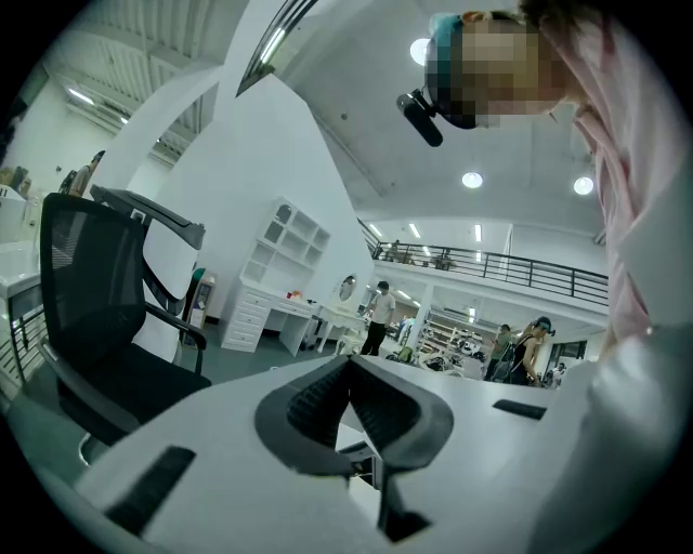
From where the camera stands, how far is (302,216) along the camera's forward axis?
217.1 centimetres

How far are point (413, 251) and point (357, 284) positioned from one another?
3.434 meters

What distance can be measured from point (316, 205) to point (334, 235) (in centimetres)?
60.7

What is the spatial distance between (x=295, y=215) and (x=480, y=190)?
5.923 metres

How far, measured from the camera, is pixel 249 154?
1.599 m

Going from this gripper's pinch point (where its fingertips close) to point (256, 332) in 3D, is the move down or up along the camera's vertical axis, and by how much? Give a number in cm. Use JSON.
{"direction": "down", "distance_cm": 58.1}

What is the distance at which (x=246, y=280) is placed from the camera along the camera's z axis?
1709 mm

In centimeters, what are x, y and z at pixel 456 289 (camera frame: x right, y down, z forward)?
(301.9, 37.1, 394.7)

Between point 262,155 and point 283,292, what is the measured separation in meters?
1.873

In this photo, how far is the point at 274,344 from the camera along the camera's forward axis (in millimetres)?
2142

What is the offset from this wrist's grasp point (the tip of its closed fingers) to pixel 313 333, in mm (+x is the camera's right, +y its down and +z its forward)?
(-515, 863, 2356)

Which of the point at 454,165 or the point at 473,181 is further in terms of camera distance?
the point at 454,165

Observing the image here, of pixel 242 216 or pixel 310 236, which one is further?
pixel 310 236

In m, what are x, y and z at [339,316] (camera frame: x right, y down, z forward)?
(-0.106, 0.696, 2.735)

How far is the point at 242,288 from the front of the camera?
148.6cm

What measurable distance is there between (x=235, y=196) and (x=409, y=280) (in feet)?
16.245

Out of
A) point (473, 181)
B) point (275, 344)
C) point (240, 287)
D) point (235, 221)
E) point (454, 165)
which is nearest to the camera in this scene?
point (240, 287)

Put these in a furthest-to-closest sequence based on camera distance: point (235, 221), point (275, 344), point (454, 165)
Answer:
point (454, 165)
point (275, 344)
point (235, 221)

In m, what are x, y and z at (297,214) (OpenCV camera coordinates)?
(-0.666, -0.844, 2.120)

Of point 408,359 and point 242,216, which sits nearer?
point 242,216

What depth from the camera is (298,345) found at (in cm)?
209.3

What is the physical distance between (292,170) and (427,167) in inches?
182.79

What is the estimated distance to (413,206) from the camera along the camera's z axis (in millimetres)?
5799

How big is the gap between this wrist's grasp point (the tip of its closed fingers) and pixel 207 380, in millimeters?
874

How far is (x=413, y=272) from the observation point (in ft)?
16.109

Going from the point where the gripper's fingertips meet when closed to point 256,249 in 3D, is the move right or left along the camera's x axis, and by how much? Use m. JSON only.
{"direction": "left", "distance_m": 1.103}

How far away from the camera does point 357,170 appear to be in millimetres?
5723
